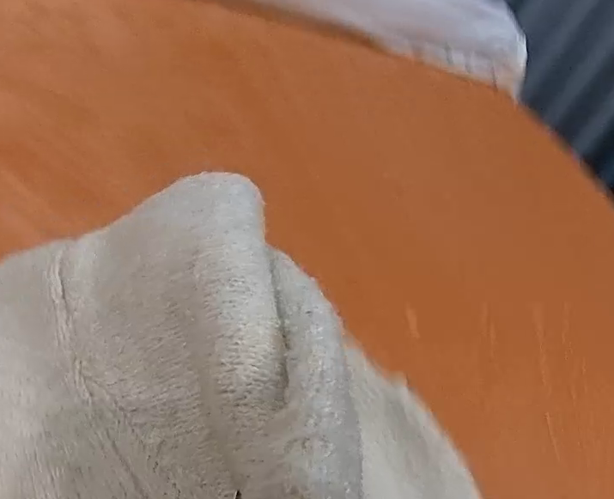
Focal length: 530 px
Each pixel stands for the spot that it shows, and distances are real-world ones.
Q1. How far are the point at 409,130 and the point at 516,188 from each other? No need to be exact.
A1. The estimated distance from the point at 516,188 to the point at 409,130 is 18 cm.

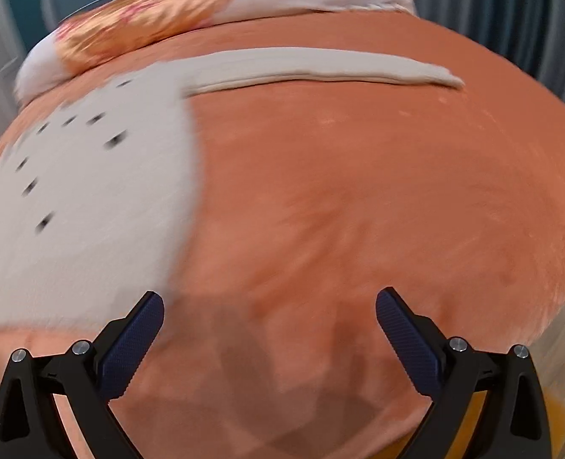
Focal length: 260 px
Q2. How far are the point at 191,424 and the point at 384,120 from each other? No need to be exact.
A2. The estimated distance from the point at 384,120 to the point at 191,424 is 30 cm.

